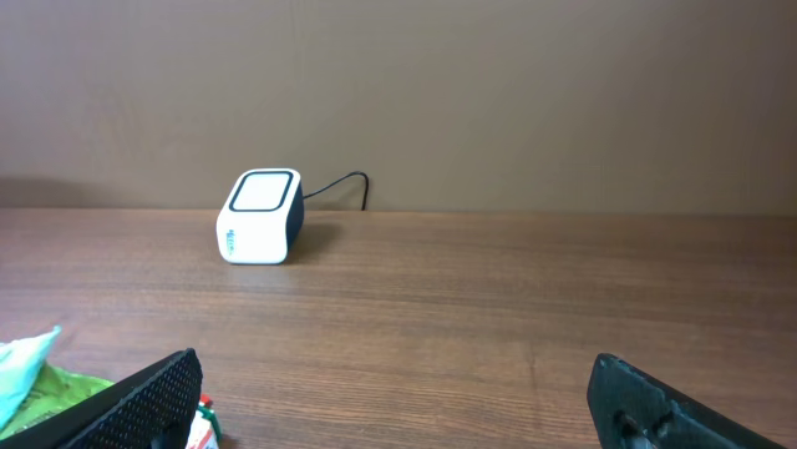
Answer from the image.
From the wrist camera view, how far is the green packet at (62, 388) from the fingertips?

34.4 cm in a straight line.

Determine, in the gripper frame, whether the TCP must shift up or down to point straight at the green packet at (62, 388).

It's down in the gripper's frame.

